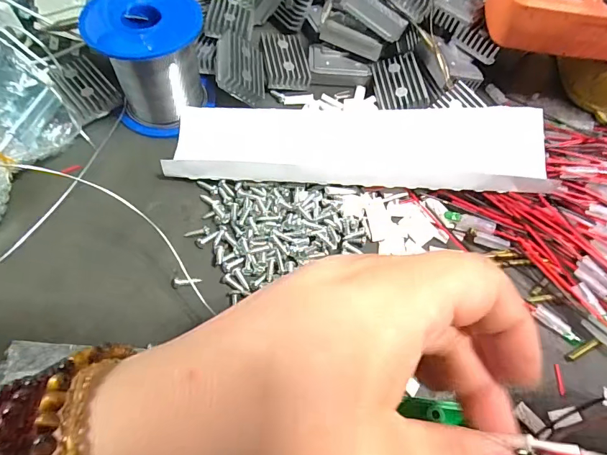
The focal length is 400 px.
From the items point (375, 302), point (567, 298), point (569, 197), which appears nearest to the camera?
point (375, 302)

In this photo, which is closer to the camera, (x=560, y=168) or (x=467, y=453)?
(x=467, y=453)

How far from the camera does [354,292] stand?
102mm

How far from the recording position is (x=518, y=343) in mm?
127

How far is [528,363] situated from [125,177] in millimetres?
232

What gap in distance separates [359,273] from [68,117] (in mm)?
233

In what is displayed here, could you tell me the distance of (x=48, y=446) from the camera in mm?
81

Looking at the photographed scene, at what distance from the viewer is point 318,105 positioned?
0.922ft

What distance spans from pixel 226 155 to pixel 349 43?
0.402ft

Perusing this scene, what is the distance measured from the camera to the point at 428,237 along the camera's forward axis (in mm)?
235

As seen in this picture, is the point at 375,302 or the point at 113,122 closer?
the point at 375,302

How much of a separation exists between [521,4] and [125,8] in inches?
9.23

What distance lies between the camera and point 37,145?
23.9 cm

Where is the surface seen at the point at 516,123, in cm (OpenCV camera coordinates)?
(13.1, -6.4, 24.6)

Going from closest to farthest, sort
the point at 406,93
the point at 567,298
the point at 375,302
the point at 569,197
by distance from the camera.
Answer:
the point at 375,302 < the point at 567,298 < the point at 569,197 < the point at 406,93

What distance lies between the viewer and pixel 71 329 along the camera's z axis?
195mm

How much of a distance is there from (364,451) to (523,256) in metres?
0.178

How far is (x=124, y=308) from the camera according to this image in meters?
0.206

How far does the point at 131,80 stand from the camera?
24.2 cm

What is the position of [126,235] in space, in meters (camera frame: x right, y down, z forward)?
(-0.100, 0.005, 0.226)

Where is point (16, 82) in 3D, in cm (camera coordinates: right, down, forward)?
(-16.2, -8.2, 22.6)

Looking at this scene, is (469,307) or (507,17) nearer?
(469,307)

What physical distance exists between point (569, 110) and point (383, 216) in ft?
0.582
